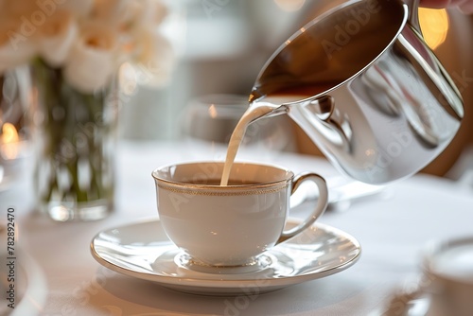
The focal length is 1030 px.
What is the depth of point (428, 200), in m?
0.86
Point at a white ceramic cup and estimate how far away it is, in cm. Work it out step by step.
Pixel: (230, 209)
Opposite edges: (158, 211), (324, 207)
Apparent size = √((324 − 158)² + (211 − 207)²) = 166 px
Physical size ≈ 10.0 cm
Distance = focal length × physical size / apparent size = 1030 × 10.0 / 166 = 62.0 cm
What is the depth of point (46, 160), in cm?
80.1
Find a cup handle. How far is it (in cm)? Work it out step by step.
Pixel: (317, 207)
Opposite edges: (287, 239), (319, 175)
Apparent size = √((319 − 287)² + (239 − 175)²) = 72 px
Physical size ≈ 4.6 cm
Distance = focal length × physical size / apparent size = 1030 × 4.6 / 72 = 65.8 cm
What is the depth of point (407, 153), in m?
0.66
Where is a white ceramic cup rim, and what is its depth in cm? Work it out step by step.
Pixel: (219, 165)
Opposite edges: (151, 174), (293, 176)
Apparent size = √((293 − 151)² + (176 − 174)²) = 142 px
Physical size ≈ 9.0 cm
Distance = focal length × physical size / apparent size = 1030 × 9.0 / 142 = 65.3 cm
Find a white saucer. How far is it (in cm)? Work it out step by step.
Pixel: (182, 276)
Opposite edges: (93, 255), (354, 261)
Apparent size = √((354 − 93)² + (261 − 255)²) = 261 px
Physical size ≈ 16.2 cm
Distance = focal length × physical size / apparent size = 1030 × 16.2 / 261 = 63.9 cm
